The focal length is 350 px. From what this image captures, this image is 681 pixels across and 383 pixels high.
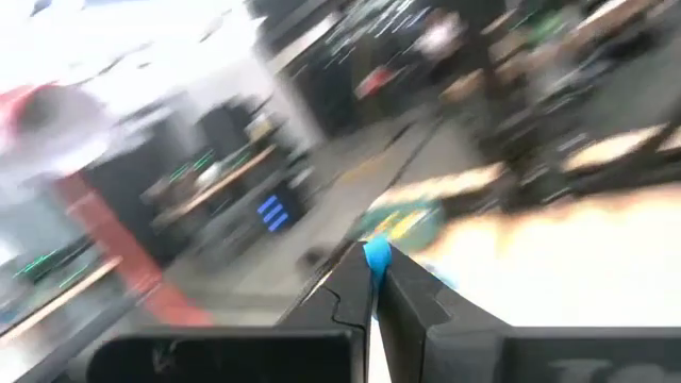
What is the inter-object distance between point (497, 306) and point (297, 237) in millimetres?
3086

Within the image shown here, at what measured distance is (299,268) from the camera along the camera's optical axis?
2781 millimetres

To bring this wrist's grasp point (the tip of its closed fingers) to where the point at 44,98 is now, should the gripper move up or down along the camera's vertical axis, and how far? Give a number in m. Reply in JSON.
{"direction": "up", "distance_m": 0.129}

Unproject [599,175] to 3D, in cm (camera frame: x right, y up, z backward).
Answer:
(38.7, 3.0, -51.3)

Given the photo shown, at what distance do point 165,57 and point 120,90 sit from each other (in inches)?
24.04

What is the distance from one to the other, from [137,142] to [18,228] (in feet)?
4.162

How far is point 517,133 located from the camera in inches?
21.53

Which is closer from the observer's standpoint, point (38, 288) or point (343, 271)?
point (343, 271)

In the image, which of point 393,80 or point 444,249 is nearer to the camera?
point 444,249

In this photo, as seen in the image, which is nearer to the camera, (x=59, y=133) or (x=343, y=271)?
(x=343, y=271)

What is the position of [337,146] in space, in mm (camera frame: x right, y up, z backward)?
(-68, 685, -4873)

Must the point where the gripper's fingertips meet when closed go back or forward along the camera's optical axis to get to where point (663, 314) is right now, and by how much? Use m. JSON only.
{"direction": "forward", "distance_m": 0.220}

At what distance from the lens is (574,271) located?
0.423 m

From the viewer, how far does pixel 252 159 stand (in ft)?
13.858

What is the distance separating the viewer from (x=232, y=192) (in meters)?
4.005

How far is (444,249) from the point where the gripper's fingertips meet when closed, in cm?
52.9

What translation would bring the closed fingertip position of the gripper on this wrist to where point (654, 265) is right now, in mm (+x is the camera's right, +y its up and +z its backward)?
(334, -59, -266)

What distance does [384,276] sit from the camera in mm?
85

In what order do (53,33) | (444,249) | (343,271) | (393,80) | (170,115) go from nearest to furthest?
(343,271) → (444,249) → (53,33) → (170,115) → (393,80)

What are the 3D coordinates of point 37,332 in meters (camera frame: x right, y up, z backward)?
(-2.177, -0.983, -2.436)

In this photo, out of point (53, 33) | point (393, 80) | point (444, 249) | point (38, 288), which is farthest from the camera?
point (393, 80)

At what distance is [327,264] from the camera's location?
0.748m

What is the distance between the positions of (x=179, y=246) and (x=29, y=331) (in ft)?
4.751

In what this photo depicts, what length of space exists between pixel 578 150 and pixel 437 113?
382.2 centimetres

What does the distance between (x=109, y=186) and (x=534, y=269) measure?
13.063 feet

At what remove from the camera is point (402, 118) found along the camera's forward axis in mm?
4486

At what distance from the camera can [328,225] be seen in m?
3.296
